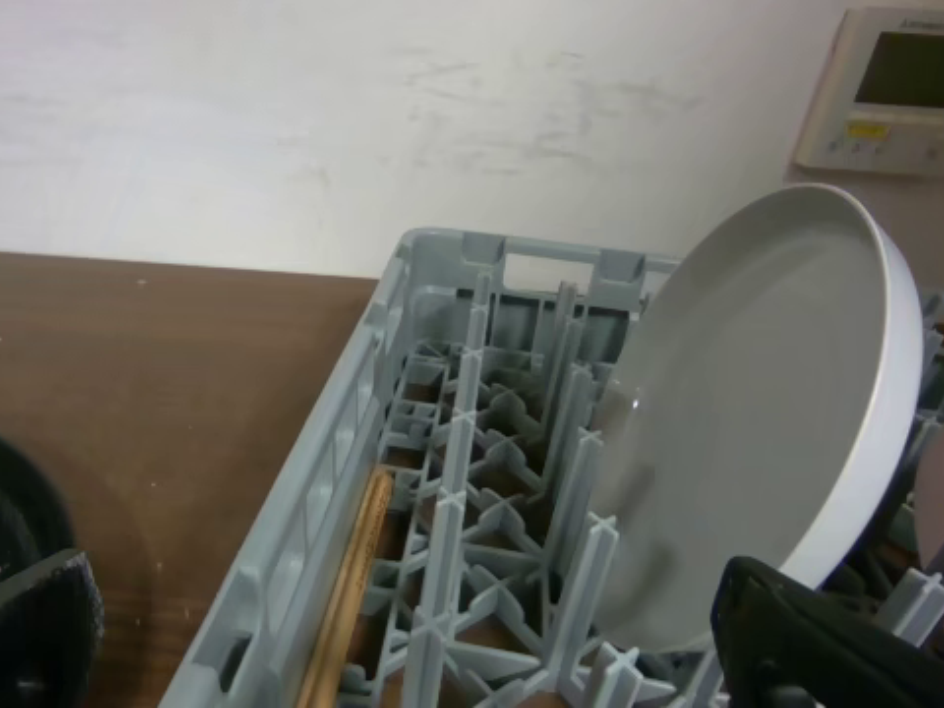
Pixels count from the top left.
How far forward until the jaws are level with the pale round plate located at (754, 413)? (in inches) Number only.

5.8

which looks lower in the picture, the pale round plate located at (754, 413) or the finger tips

the finger tips

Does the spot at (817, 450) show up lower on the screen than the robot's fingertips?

no

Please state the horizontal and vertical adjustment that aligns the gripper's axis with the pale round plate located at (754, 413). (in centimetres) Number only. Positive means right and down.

[+14.0, +5.5]

